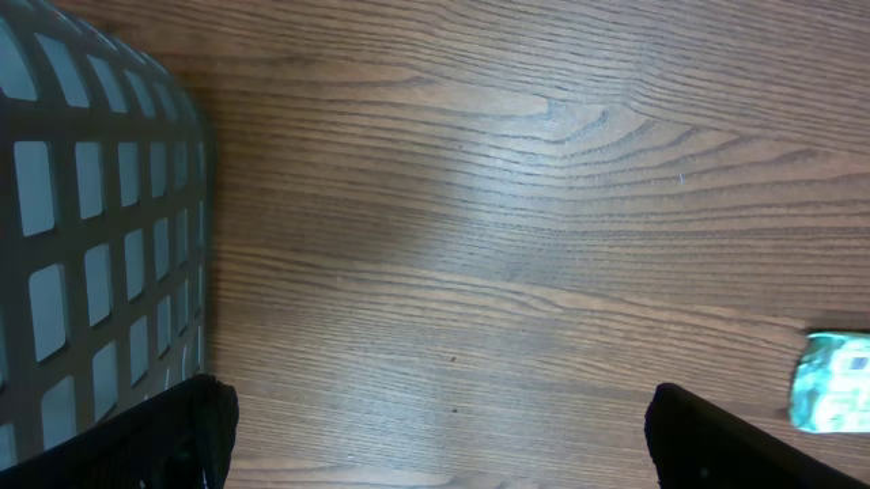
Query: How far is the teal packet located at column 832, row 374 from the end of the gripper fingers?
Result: 381 millimetres
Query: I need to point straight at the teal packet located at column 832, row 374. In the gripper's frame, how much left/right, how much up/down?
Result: 296 millimetres right and 158 millimetres down
